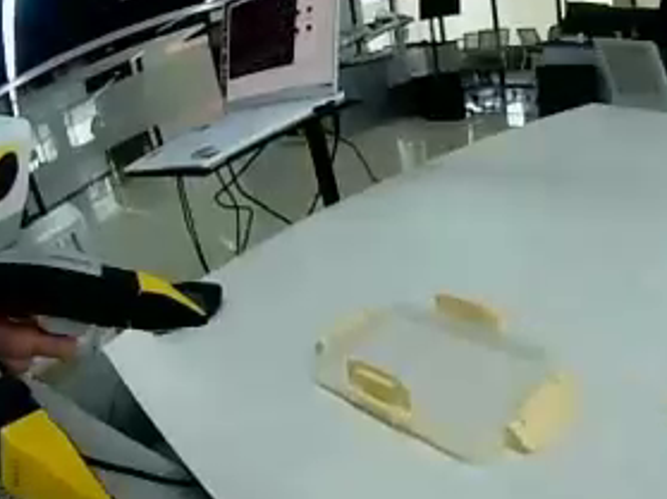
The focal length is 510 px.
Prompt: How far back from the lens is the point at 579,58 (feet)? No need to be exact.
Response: 13 ft

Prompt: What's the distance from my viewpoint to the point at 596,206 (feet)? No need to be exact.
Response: 2 ft

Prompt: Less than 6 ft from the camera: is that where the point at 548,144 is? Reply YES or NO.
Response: YES

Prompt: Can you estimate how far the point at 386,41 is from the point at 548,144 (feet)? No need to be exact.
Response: 17 ft

